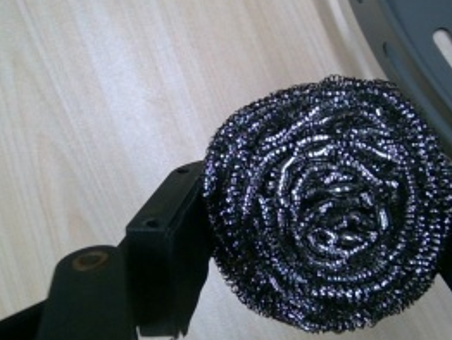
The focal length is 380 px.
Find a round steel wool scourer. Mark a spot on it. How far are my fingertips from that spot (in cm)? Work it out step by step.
Where the fingertips would meet: pixel (312, 180), depth ≈ 11.2 cm
Round steel wool scourer: pixel (330, 197), depth ≈ 6.5 cm
Forward = object depth - fingertip depth = 6.5 - 11.2 = -4.7 cm
Right of the fingertips ≈ 0.0 cm
Down from the fingertips ≈ 0.0 cm
Total distance = √(forward² + right² + down²) = √((-4.7)² + 0.0² + 0.0²) = 4.7 cm
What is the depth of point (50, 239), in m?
0.18
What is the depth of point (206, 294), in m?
0.18
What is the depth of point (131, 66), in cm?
18.5
